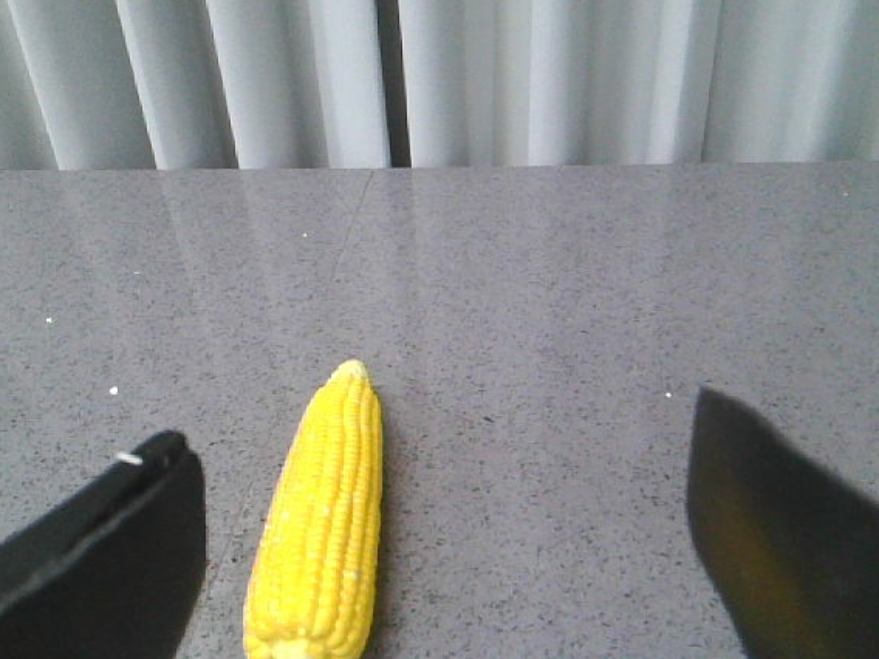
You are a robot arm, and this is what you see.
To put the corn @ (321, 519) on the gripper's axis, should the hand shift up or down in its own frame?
down

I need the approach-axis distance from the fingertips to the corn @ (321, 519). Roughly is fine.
17 cm

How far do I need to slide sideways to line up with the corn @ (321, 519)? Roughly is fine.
5 cm left

